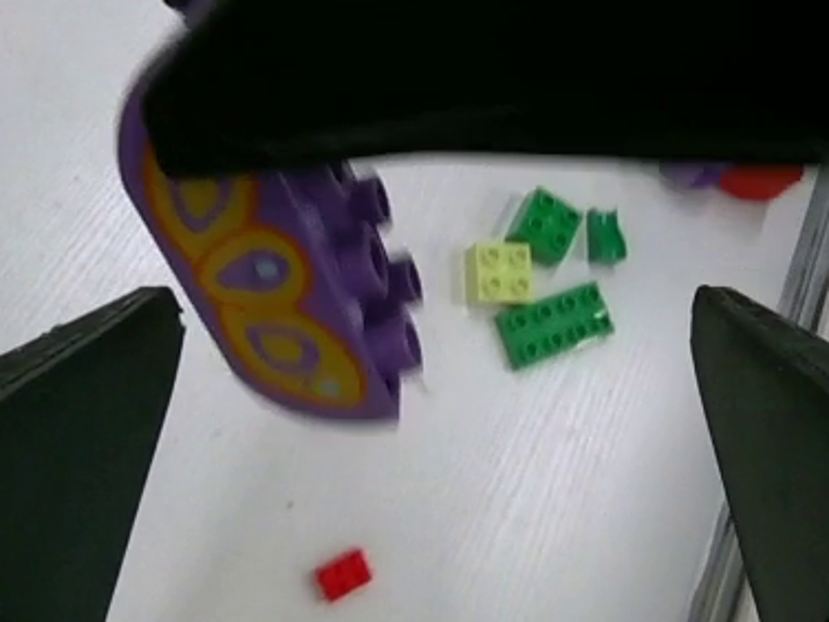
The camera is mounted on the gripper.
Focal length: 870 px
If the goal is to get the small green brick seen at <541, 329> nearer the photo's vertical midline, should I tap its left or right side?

right

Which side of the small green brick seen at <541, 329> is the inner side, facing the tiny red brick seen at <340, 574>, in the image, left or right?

left

